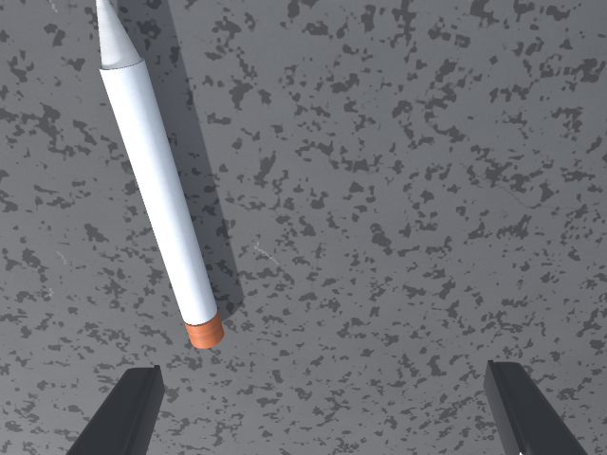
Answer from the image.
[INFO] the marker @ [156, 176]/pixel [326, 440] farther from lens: Pixel [326, 440].
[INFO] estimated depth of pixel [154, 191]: 0.172 m.
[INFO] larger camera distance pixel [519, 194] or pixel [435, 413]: Pixel [435, 413].
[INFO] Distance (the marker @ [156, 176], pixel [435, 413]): 0.155 m.
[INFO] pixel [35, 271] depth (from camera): 0.201 m.
